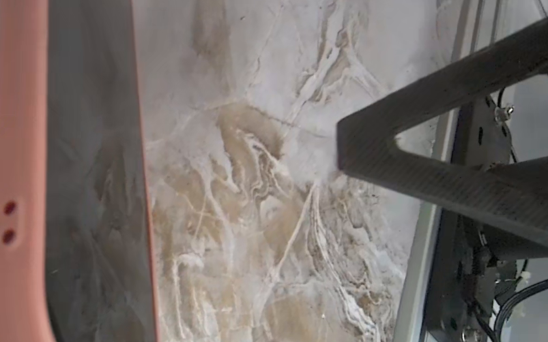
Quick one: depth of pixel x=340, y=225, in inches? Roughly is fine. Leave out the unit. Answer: 11
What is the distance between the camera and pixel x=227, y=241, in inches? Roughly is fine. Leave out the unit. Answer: 8
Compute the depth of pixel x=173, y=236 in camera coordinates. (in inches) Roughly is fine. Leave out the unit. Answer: 7
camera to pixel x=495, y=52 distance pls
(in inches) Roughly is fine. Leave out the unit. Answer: 6
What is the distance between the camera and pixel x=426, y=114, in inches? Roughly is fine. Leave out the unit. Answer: 6
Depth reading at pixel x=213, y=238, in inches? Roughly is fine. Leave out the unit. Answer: 8
